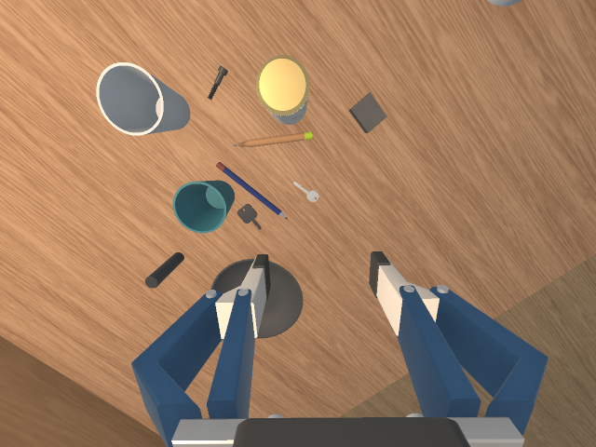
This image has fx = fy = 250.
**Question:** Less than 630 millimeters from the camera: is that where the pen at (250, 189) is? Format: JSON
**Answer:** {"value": true}

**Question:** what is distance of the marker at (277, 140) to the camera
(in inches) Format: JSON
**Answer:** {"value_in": 14.6}

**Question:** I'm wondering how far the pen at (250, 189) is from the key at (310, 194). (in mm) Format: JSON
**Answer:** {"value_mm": 98}

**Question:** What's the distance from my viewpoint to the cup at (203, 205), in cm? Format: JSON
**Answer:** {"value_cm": 39.2}

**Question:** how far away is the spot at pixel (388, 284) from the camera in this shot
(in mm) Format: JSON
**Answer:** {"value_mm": 123}

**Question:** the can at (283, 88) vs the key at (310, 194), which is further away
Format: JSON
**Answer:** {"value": "key"}

